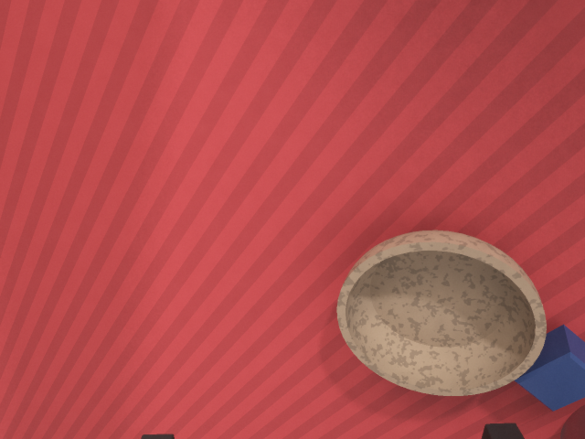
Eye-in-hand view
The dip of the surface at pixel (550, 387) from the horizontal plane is 0 deg.
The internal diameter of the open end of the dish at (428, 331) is 70 millimeters.
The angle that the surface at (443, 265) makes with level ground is 0 deg.
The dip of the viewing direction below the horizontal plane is 55 deg.
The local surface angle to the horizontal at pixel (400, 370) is 84 deg.
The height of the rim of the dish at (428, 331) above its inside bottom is 17 millimeters.
